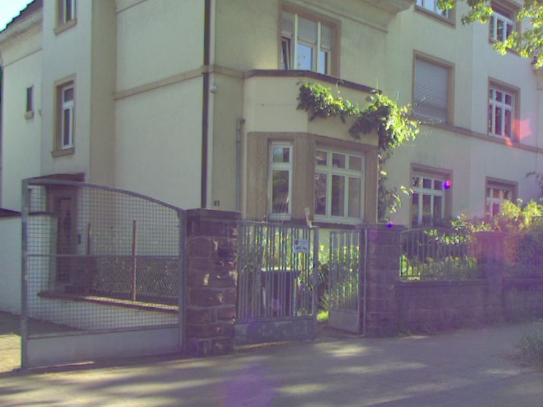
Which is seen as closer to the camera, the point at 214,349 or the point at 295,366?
the point at 295,366

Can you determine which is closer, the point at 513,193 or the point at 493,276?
the point at 493,276

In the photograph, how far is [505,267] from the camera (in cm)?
1539

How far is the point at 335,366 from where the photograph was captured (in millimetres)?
8093

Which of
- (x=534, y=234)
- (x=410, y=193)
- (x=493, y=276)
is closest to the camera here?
(x=493, y=276)

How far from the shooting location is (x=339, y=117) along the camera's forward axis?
52.5ft

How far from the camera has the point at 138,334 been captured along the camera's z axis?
27.7 ft

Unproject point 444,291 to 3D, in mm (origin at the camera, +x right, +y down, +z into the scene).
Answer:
(3143, 1522, 12262)

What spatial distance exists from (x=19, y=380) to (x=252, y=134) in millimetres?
9397

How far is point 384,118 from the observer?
16444 millimetres

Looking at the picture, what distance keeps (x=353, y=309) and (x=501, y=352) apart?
2.70m

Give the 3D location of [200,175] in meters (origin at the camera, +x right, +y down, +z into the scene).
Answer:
(-1.53, -0.58, 15.54)

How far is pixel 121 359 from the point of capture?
329 inches

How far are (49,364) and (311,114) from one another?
911 cm

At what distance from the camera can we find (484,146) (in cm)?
2225

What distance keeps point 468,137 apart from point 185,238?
1486 cm

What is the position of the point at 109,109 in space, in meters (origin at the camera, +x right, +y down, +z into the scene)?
(-4.13, -2.30, 18.49)

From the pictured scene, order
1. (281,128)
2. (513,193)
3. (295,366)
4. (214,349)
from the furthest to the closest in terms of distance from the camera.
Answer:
(513,193), (281,128), (214,349), (295,366)

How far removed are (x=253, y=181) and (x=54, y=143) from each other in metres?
7.52

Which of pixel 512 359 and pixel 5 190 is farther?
pixel 5 190

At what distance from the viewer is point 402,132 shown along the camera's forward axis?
63.5 ft

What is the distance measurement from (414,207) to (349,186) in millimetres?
7365

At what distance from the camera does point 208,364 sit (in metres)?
8.05
